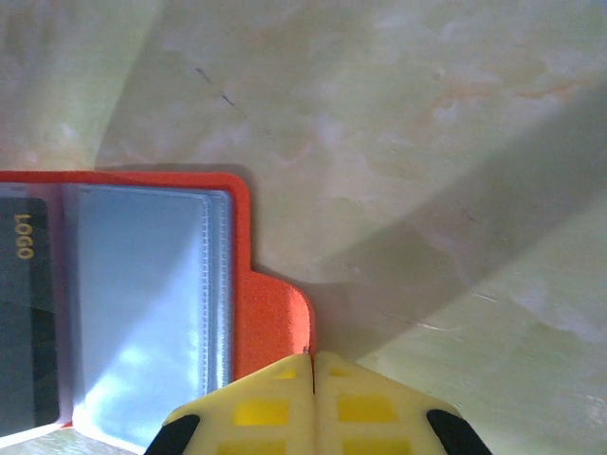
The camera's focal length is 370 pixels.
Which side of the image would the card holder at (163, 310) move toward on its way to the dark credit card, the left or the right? Left
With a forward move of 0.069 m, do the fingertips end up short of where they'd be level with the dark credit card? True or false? False
